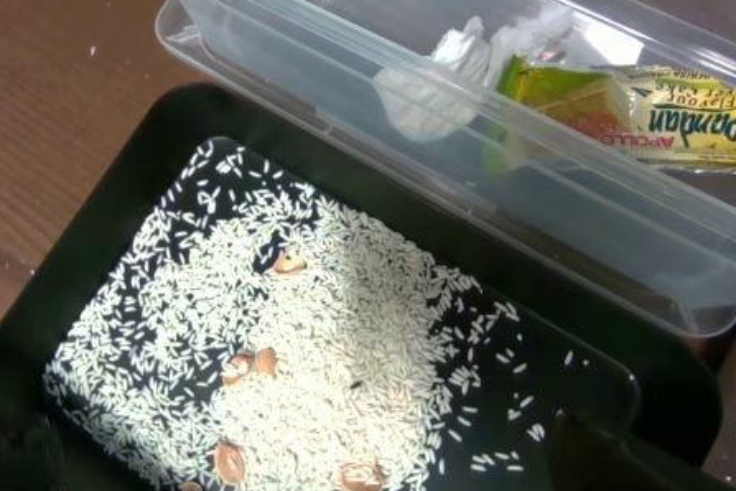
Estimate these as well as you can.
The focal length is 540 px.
Question: left shift needed to align gripper with the black tray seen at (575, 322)? True or false?
Answer: false

Question: What forward distance along the approach axis separates the fingertips from the black tray, in centimetres? Round it. Tell me briefly.
Answer: Looks like 13 cm.

